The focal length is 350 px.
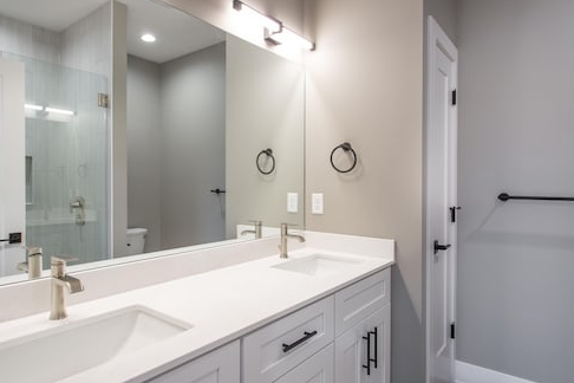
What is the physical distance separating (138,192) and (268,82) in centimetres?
106

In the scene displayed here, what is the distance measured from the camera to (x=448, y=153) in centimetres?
227

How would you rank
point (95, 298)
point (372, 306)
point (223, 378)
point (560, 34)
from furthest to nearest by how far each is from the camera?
point (560, 34)
point (372, 306)
point (95, 298)
point (223, 378)

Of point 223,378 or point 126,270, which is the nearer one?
point 223,378

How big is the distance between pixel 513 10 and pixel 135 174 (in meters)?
2.32

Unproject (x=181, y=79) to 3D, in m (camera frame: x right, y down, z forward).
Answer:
(-0.48, -0.50, 1.55)

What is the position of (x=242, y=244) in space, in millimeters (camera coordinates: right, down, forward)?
(-235, 273, 1830)

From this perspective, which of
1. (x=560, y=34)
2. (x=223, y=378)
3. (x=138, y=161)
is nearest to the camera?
(x=223, y=378)

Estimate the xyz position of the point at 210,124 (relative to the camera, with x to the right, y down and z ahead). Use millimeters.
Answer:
(-378, -328, 1717)

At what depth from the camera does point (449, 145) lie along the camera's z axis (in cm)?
230

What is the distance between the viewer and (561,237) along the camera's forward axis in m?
2.08

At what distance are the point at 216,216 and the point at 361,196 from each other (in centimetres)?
81

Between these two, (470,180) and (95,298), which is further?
(470,180)

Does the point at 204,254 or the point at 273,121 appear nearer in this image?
the point at 204,254

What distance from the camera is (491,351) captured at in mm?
2279

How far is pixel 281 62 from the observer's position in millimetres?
2130

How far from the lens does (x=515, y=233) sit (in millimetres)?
2205

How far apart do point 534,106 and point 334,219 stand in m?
1.30

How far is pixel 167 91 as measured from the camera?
4.88 ft

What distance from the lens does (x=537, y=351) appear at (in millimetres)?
2145

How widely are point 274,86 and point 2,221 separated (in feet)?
5.06

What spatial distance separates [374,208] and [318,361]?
0.92m

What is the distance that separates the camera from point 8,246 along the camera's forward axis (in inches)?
39.3
